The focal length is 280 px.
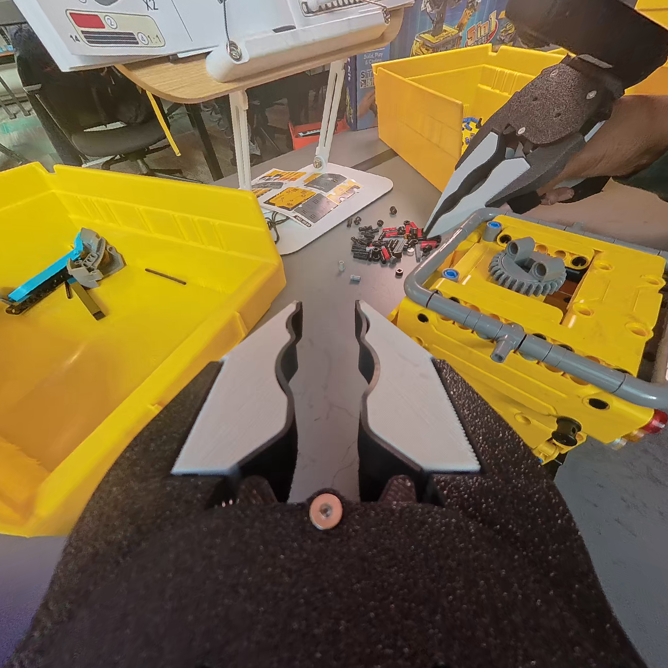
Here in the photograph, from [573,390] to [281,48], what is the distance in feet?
0.998

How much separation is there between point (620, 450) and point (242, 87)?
14.73 inches

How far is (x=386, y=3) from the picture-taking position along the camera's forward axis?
292 mm

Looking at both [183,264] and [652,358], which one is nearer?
[652,358]

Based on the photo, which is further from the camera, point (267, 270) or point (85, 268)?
point (85, 268)

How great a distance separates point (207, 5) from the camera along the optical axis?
19.9cm

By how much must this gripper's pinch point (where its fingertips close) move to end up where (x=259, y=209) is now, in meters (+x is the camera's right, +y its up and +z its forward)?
(-0.056, 0.078, 0.055)

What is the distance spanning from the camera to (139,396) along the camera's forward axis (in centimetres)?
15.6

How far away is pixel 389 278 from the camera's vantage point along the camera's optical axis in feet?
0.927

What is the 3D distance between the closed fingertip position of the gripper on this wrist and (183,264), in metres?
0.211

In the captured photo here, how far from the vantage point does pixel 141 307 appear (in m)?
0.279

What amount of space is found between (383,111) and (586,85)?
346 millimetres

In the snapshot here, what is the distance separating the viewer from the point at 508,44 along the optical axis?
1.721 feet

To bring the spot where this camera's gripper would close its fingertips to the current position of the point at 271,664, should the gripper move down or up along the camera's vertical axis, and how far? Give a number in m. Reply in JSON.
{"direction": "down", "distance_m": 0.058}

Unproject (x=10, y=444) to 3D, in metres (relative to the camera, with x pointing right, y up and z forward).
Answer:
(-0.222, -0.076, 0.193)

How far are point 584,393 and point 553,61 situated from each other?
20.93 inches

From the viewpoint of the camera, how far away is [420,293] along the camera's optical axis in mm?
119

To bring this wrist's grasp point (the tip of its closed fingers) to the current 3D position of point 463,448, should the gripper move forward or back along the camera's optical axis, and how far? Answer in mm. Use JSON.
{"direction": "back", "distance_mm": 85}

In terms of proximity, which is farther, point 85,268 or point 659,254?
point 85,268

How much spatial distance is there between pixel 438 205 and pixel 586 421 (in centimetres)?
25.3

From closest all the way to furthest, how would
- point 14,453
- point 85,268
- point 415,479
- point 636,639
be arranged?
point 415,479
point 636,639
point 14,453
point 85,268

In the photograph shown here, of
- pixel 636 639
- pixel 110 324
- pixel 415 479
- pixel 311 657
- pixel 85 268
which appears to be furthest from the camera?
pixel 85 268

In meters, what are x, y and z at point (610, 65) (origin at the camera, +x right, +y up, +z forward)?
(0.189, 0.183, 0.191)

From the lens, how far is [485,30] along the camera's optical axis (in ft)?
1.643

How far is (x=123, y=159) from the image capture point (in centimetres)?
174.2

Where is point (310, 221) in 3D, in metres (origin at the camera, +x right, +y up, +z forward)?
(-0.030, 0.141, 0.352)

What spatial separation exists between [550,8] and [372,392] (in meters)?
0.244
